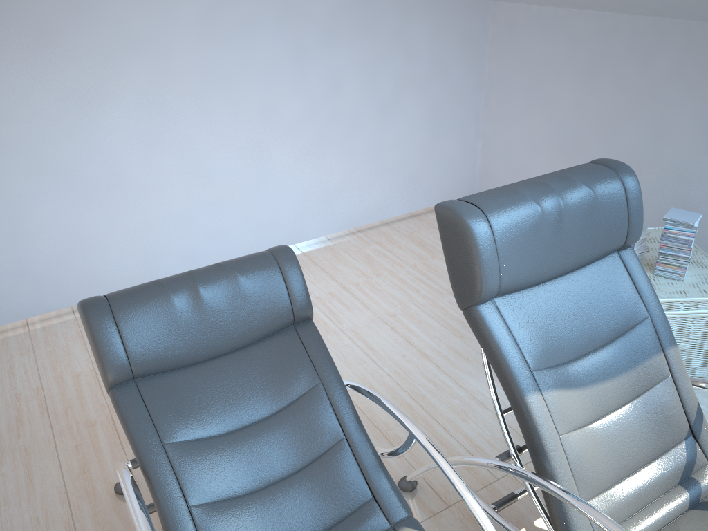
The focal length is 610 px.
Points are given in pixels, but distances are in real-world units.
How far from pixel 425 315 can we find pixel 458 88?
1889mm

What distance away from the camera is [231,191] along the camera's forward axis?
3885 mm

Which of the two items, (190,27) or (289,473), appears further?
(190,27)

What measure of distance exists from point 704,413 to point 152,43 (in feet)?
10.8

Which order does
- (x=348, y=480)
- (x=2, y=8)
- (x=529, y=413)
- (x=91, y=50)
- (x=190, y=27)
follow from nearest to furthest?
(x=529, y=413)
(x=348, y=480)
(x=2, y=8)
(x=91, y=50)
(x=190, y=27)

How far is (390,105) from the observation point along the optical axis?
425cm

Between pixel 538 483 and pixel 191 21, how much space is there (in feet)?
9.57

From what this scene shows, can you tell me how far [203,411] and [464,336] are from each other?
1.78m

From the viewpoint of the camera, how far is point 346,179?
431cm

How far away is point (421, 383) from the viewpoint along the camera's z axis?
3003 millimetres

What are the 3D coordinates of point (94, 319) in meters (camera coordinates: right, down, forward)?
(-0.80, 0.16, 1.88)

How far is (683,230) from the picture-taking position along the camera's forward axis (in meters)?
2.70

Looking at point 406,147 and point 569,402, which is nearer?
point 569,402

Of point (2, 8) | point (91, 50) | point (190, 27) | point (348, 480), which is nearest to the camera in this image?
point (348, 480)

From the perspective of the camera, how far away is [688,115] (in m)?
3.33

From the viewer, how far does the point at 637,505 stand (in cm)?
186

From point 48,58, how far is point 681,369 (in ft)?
10.3

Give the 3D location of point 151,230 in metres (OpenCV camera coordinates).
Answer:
(-1.23, -0.21, 3.72)

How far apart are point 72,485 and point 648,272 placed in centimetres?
271

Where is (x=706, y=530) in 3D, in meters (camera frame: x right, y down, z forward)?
(1.02, 0.77, 1.77)

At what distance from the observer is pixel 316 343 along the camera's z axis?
2137mm

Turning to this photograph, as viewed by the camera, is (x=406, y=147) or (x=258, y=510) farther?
(x=406, y=147)

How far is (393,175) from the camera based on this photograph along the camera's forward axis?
450cm
